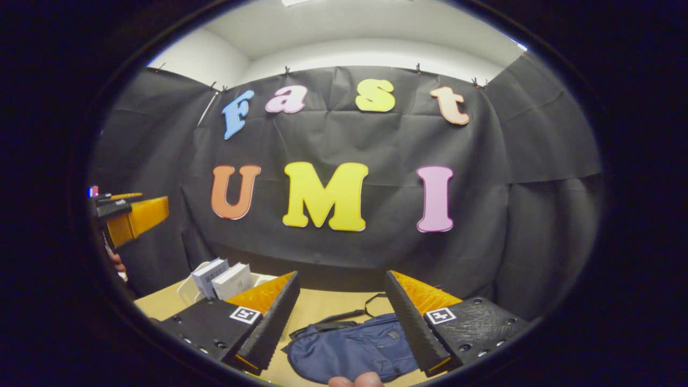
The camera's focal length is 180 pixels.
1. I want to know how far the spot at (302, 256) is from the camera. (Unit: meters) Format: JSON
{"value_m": 0.729}
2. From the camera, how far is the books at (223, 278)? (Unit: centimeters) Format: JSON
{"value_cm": 35.6}
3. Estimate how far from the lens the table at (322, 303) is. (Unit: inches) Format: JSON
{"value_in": 26.4}
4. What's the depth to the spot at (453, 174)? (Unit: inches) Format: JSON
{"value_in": 25.2}
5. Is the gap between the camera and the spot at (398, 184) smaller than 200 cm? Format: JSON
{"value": true}
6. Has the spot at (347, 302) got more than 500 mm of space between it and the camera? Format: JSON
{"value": true}
